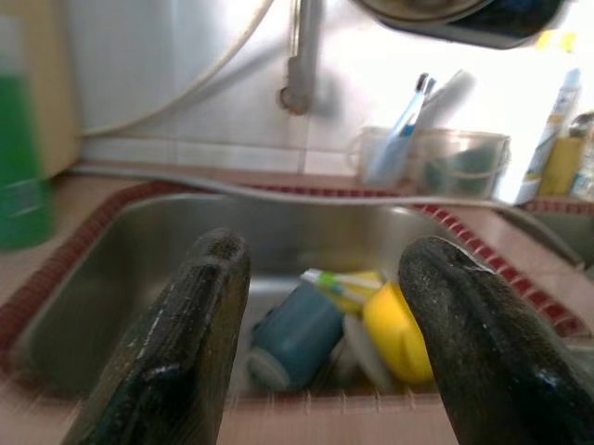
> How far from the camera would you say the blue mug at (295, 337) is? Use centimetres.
about 40.0 cm
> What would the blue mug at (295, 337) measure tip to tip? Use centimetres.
about 11.5 cm
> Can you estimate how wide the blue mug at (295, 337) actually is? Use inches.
about 3.1 in
